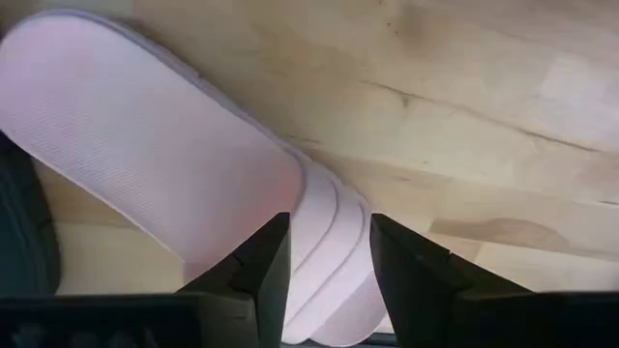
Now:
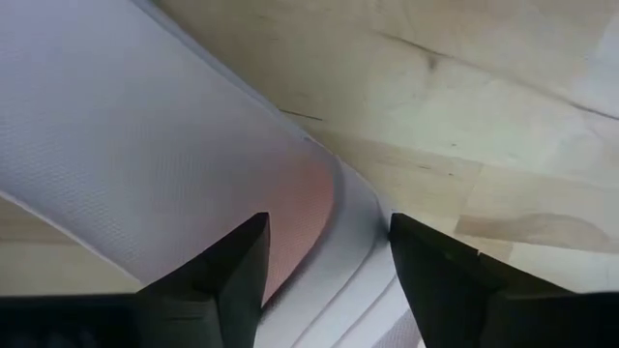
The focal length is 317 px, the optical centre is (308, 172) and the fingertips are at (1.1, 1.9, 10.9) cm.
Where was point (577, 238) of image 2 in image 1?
[538, 239]
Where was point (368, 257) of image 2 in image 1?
[353, 250]
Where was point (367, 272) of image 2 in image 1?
[351, 262]
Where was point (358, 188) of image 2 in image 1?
[344, 195]
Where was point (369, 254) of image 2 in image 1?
[354, 248]
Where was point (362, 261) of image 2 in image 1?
[348, 253]
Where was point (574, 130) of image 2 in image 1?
[528, 152]
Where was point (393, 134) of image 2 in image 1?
[375, 153]
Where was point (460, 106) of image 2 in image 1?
[430, 133]
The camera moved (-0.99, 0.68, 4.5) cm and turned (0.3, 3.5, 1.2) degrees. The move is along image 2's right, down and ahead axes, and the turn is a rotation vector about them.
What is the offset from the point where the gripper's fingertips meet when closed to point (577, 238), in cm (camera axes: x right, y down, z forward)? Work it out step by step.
In image 1: (538, 239)
Lens distortion: small
Corrected for the turn = (538, 239) rotated by (-0.3, -3.5, -1.2) degrees = (511, 234)
Disparity in x = 511 - 577 = -66 px
Pixels from centre = 511 - 308 = 203 px
Depth = (focal length * move right - pixels from centre * move ahead) / disparity = (317 * (-0.99) - 203 * 4.5) / (-66) = (-313.83 - 913.5) / (-66) = -1227.33 / (-66) = 18.6 cm
Right of the camera ≈ 16.0 cm
Down from the camera ≈ 3.9 cm
From the fingertips = (right, down, depth) - fingertips = (16.0, 3.9, 18.6) - (1.1, 1.9, 10.9) = (14.9, 2.0, 7.7) cm
If I closed now, would that point be between the fingertips? no
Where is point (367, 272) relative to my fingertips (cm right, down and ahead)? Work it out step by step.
In image 1: (351, 262)
Lens distortion: small
Corrected for the turn = (351, 262) rotated by (-0.3, -3.5, -1.2) degrees = (333, 262)
Disparity in x = 333 - 367 = -34 px
Pixels from centre = 333 - 308 = 25 px
Depth = (focal length * move right - pixels from centre * move ahead) / disparity = (317 * (-0.99) - 25 * 4.5) / (-34) = (-313.83 - 112.5) / (-34) = -426.33 / (-34) = 12.5 cm
Right of the camera = (x - centre x) * depth / focal length = (367 - 308) * 12.5 / 317 = 2.3 cm
Down from the camera = (y - centre y) * depth / focal length = (272 - 172) * 12.5 / 317 = 3.9 cm
From the fingertips = (right, down, depth) - fingertips = (2.3, 3.9, 12.5) - (1.1, 1.9, 10.9) = (1.2, 2.0, 1.6) cm
If I closed now, would that point be between the fingertips? no
